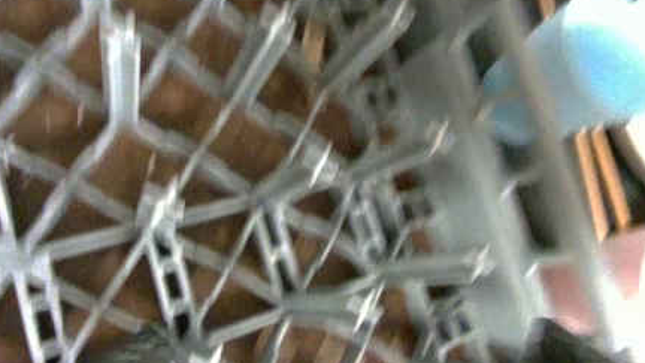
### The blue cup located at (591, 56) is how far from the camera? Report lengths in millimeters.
253

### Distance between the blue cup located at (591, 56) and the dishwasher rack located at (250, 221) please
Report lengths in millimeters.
202

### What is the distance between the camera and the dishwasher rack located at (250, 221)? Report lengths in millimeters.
237

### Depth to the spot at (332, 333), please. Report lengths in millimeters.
244

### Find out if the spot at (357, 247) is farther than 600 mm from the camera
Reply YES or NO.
NO

